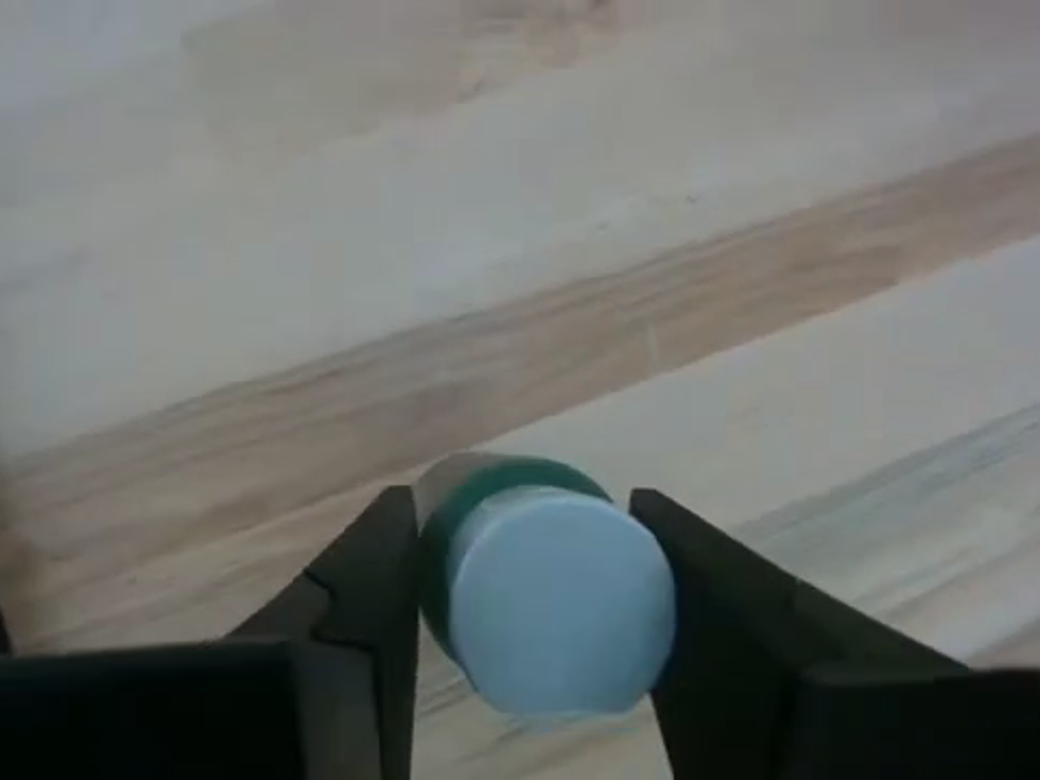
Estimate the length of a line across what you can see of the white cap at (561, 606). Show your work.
True size ≈ 2.5 cm
Edge pixels: (561, 490), (561, 713)
Size in pixels = 713 - 490 = 223 px
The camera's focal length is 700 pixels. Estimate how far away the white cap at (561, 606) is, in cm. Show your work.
Depth = focal length · true size / size in pixels = 700 · 2.5 / 223 = 7.8 cm
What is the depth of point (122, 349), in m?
0.17
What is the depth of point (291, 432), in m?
0.17
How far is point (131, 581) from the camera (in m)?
0.17
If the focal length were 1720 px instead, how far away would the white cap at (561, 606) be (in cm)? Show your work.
Depth = focal length · true size / size in pixels = 1720 · 2.5 / 223 = 19.3 cm
